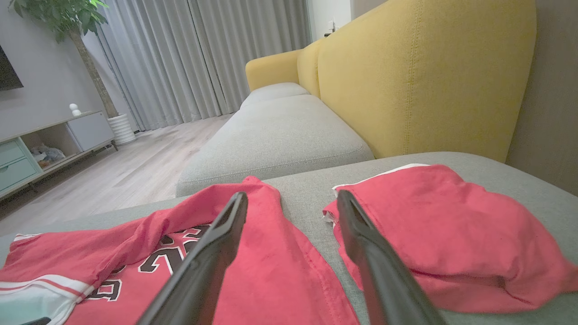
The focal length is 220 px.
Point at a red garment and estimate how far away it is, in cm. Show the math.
Location: (433, 234)
Edge pixels: (407, 168), (527, 310)
Size in the image = √((527 - 407)² + (310 - 168)²) = 186 px
True size ≈ 16.7 cm
Distance = focal length · true size / size in the image = 220 · 16.7 / 186 = 19.8 cm
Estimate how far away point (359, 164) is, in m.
0.427
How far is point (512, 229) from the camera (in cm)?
17.4
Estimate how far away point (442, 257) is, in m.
0.167
